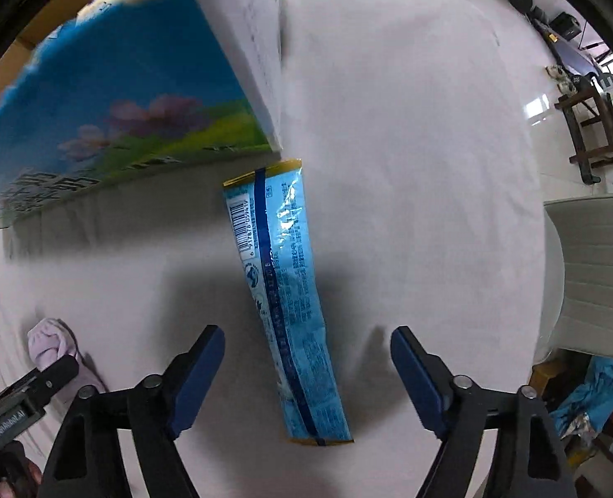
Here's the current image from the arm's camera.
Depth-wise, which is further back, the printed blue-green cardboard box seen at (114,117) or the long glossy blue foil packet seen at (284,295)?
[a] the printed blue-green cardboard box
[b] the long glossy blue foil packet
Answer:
[b]
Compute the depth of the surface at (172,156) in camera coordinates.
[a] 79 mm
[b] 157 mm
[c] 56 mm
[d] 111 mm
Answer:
[d]
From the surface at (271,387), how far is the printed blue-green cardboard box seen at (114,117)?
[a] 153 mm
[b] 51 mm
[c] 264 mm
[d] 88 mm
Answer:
[a]
